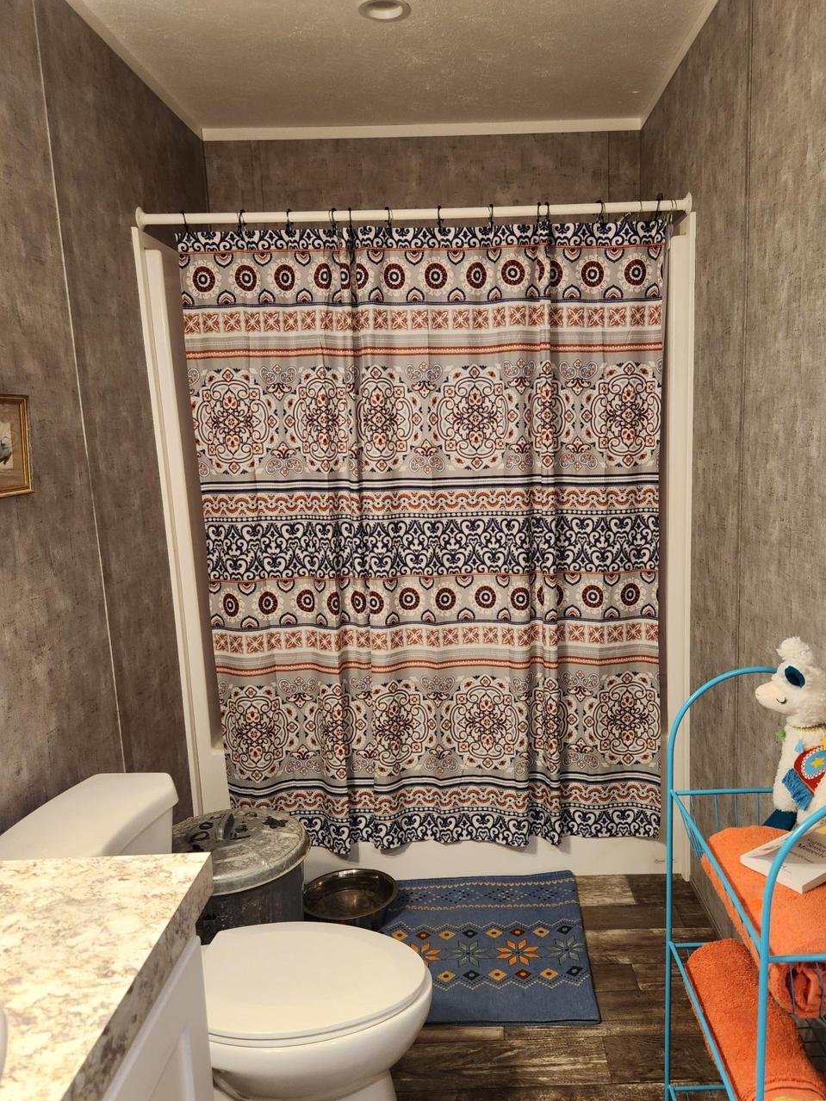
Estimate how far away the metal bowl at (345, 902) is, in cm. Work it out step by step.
Endpoints: (304, 888), (395, 900)
Physical size ≈ 26.6 cm
Size in the image = √((395 - 304)² + (900 - 888)²) = 92 px
Focal length ≈ 880 px
Distance = focal length · physical size / size in the image = 880 · 26.6 / 92 = 254.4 cm
